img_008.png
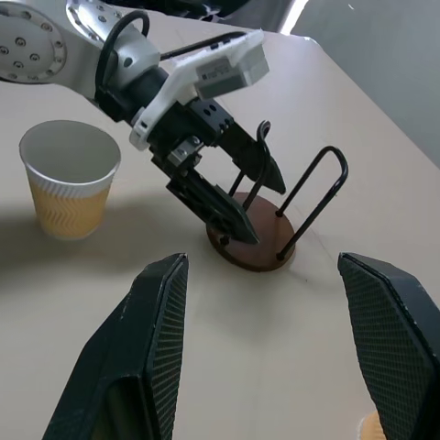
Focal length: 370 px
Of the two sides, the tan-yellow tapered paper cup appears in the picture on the left.
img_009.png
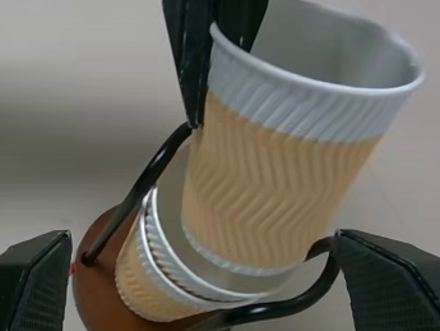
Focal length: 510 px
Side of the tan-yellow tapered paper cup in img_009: right.
